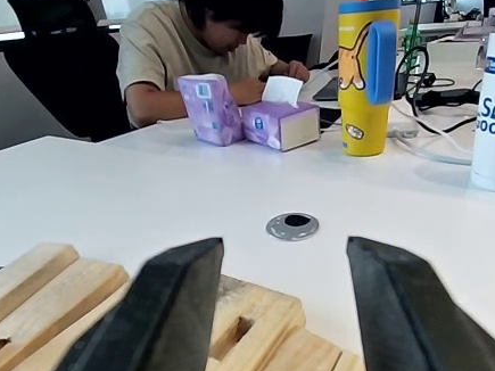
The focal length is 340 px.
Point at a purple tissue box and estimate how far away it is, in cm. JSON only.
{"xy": [283, 128], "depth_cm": 58.7}
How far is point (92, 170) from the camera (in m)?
0.60
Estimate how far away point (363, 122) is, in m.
0.52
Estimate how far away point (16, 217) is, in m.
0.46
